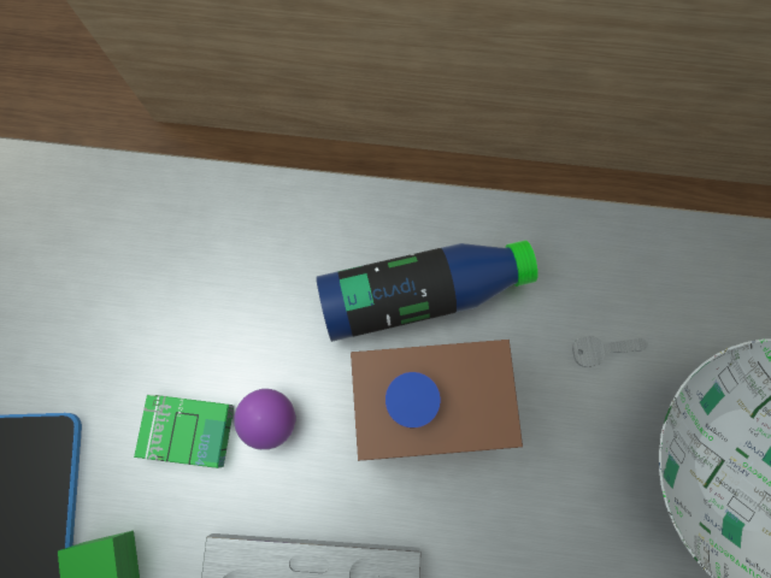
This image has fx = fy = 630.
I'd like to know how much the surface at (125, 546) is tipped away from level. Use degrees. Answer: 90
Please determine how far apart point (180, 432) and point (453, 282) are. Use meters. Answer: 0.205
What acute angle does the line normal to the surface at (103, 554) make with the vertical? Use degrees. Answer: 0
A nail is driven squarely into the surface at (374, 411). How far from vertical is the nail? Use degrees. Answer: 0
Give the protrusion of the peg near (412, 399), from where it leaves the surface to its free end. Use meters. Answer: 0.008
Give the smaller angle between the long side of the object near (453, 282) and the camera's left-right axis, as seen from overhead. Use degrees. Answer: 13
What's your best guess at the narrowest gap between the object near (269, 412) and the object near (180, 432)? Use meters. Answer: 0.006
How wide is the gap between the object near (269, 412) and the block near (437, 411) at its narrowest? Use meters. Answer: 0.042
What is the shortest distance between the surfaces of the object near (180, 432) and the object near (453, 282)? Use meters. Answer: 0.079
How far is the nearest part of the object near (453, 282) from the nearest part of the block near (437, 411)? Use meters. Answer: 0.017
